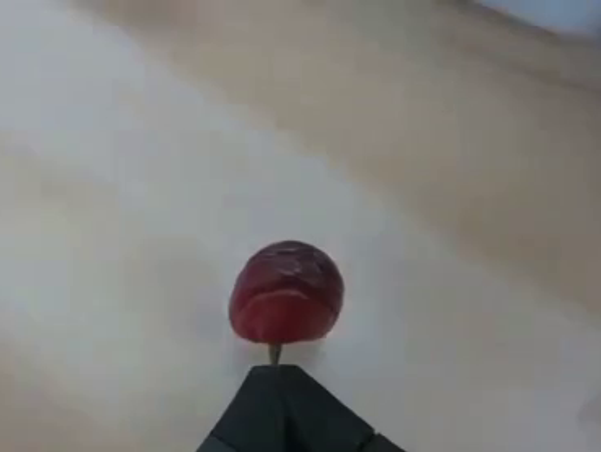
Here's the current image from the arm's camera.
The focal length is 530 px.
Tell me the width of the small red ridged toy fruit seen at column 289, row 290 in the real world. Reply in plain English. To grasp the small red ridged toy fruit seen at column 289, row 290, the gripper must open about 2.3 centimetres.
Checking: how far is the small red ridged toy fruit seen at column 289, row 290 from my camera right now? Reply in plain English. Relative to the camera, the small red ridged toy fruit seen at column 289, row 290 sits at a depth of 10.1 centimetres.
